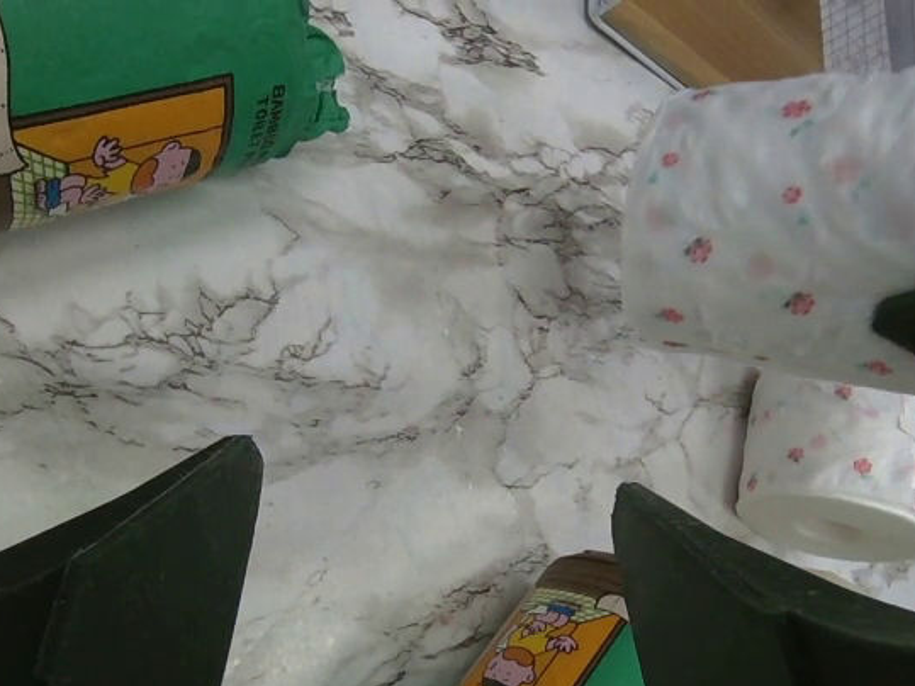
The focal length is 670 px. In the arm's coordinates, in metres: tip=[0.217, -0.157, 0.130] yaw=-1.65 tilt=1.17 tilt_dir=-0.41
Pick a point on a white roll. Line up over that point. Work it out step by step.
White roll: pixel (842, 457)
Spot straight below the gripper: (242, 514)
Error right in the image ≈ 0.313 m
Error up in the image ≈ 0.034 m
Image right, in the arm's axes = (cos(yaw), sin(yaw)) = (cos(-1.65), sin(-1.65)) = (-0.079, -0.997)
Image up, in the arm's axes = (-sin(yaw), cos(yaw)) = (0.997, -0.079)
Move = error right × image right + error up × image up = 0.313 × (-0.079, -0.997) + 0.034 × (0.997, -0.079) = (0.009, -0.315) m
New position = tip + move = (0.217, -0.157) + (0.009, -0.315) = (0.226, -0.472) m
Distance to move = √(0.009² + (-0.315)²) = 0.315 m
Lined up already (within 0.02 m)? 0.315 ≥ 0.02, so no
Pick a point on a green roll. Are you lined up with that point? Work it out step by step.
Green roll: pixel (53, 109)
Spot straight below the gripper: (242, 514)
Error right in the image ≈ -0.077 m
Error up in the image ≈ 0.085 m
Image right, in the arm's axes = (cos(yaw), sin(yaw)) = (cos(-1.65), sin(-1.65)) = (-0.079, -0.997)
Image up, in the arm's axes = (-sin(yaw), cos(yaw)) = (0.997, -0.079)
Move = error right × image right + error up × image up = -0.077 × (-0.079, -0.997) + 0.085 × (0.997, -0.079) = (0.091, 0.070) m
New position = tip + move = (0.217, -0.157) + (0.091, 0.070) = (0.308, -0.087) m
Distance to move = √(0.091² + 0.070²) = 0.115 m
Lined up (within 0.02 m)? 0.115 ≥ 0.02, so no
